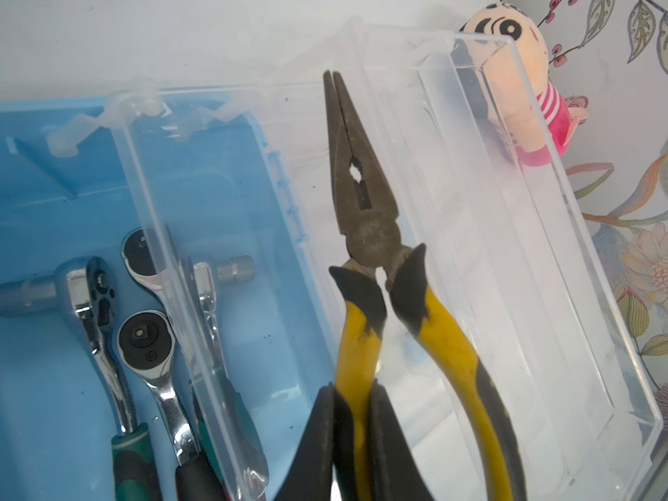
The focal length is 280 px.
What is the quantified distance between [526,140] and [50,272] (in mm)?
402

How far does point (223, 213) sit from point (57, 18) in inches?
6.06

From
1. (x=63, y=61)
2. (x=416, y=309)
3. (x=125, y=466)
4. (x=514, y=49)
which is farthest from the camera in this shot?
(x=514, y=49)

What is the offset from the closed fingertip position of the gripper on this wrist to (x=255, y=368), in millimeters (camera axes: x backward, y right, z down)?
(-100, -58, 26)

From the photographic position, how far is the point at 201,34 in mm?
224

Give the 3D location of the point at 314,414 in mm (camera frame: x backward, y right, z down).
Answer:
(-80, -5, 43)

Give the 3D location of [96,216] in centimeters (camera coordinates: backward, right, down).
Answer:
(-17.9, -14.2, -1.9)

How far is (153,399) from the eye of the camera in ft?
0.570

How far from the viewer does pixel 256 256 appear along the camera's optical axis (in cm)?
20.9

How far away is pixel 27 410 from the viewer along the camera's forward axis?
0.507 ft

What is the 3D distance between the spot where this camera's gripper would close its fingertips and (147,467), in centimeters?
12.8

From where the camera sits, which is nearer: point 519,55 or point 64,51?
point 64,51

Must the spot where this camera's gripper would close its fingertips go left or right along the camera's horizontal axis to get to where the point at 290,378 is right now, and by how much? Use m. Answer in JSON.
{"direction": "left", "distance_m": 0.036}

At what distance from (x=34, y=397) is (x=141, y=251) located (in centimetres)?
8.3

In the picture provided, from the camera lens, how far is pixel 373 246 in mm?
93

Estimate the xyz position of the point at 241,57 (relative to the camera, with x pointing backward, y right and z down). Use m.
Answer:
(-0.233, -0.076, -0.148)

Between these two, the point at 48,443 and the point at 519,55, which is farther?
the point at 519,55

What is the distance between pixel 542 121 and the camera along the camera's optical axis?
28.0 centimetres

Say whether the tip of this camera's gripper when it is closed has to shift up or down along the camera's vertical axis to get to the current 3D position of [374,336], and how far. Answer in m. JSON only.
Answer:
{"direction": "up", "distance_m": 0.023}

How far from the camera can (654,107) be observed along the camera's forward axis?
0.339 m

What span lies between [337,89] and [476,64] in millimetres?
228

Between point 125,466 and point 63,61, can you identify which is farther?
point 63,61

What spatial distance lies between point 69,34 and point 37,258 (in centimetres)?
13.8

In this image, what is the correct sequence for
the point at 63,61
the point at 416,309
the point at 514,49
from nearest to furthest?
the point at 416,309 < the point at 63,61 < the point at 514,49

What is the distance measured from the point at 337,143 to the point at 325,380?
17.1cm

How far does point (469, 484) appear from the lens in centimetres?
24.3

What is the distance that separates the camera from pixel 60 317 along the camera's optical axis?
0.165 metres
